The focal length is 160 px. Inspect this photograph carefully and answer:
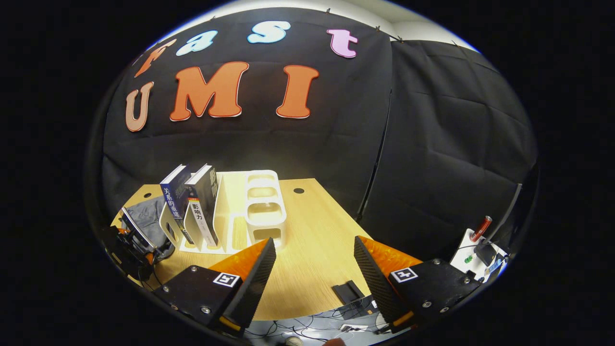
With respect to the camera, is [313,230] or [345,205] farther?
[345,205]

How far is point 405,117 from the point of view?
701 millimetres

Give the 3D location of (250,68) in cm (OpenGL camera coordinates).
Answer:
(-25.9, 55.4, -49.0)

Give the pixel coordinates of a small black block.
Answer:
(348,292)

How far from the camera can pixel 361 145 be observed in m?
0.90

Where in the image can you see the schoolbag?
[146,221]

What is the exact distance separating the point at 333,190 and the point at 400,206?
1.565 ft

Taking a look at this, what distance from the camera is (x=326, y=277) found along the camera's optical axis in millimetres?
329

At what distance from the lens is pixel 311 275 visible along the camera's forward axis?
33.4 centimetres

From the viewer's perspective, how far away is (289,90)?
0.62 metres

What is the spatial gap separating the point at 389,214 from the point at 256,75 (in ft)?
3.90

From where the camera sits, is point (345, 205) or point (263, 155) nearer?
point (263, 155)

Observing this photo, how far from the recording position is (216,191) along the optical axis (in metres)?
0.46

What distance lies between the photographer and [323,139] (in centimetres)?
81.5

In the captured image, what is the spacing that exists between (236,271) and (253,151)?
0.72 m

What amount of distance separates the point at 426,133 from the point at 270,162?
2.911 feet

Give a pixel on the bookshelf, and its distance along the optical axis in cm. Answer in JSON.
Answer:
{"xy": [259, 211], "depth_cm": 39.6}

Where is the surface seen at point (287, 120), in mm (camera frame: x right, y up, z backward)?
(-102, 312, -701)

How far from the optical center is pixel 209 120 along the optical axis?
0.56 metres

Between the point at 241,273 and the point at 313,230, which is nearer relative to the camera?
the point at 241,273

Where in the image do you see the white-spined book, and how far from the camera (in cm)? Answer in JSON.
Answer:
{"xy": [199, 206], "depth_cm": 31.5}
